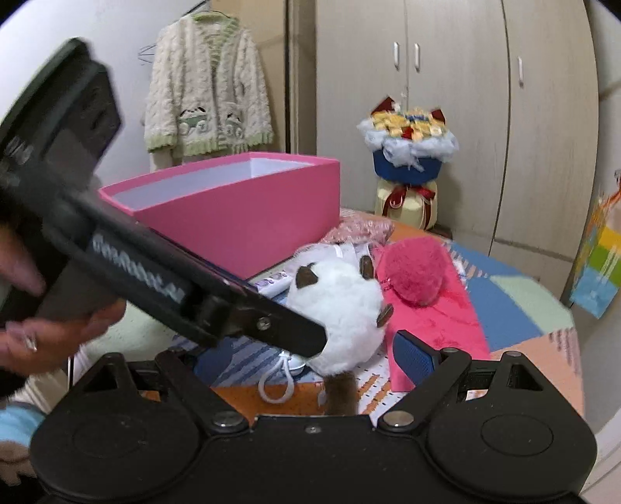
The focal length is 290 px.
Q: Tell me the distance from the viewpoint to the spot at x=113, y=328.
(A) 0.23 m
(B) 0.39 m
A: A
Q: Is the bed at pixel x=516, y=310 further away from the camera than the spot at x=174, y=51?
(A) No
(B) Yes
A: A
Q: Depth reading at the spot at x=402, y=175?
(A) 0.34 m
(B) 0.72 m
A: B
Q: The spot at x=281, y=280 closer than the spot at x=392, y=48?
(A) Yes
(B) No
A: A
